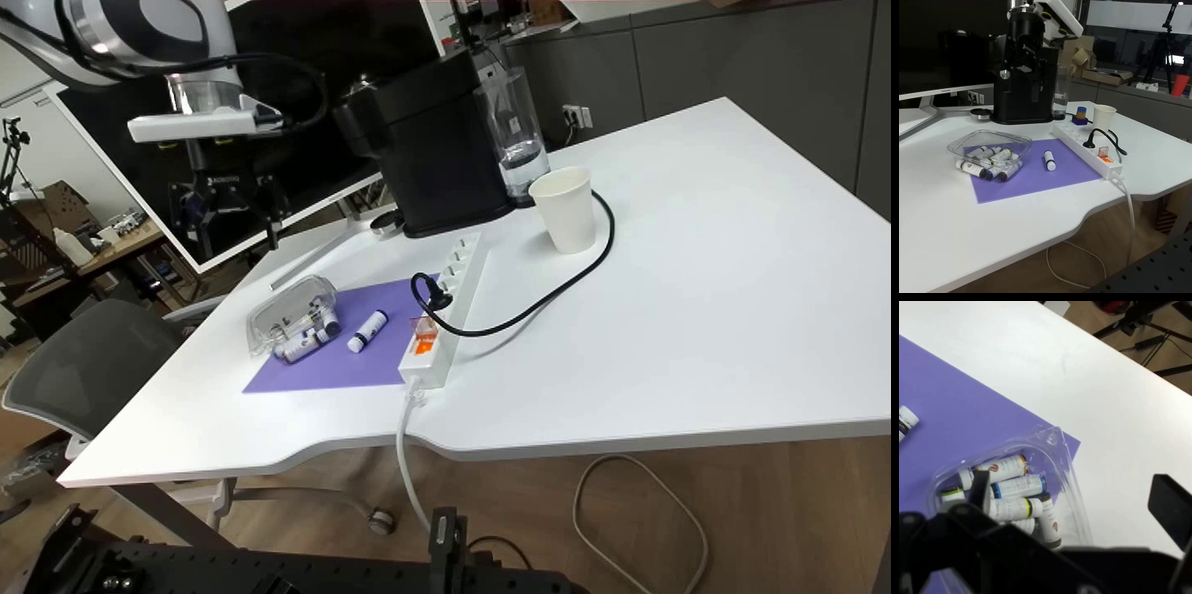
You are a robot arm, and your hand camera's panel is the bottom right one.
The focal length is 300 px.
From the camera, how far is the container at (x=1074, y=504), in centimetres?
It's 40.1 cm away.
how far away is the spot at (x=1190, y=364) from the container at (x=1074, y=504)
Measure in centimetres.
Best guess: 94.3 cm.
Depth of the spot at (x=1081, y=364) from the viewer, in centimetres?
That's 39.7 cm.
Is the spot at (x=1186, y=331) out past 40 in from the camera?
yes
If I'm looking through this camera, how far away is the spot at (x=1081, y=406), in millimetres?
It's 400 mm away.
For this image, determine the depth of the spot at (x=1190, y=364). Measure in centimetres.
It's roughly 112.6 cm from the lens.
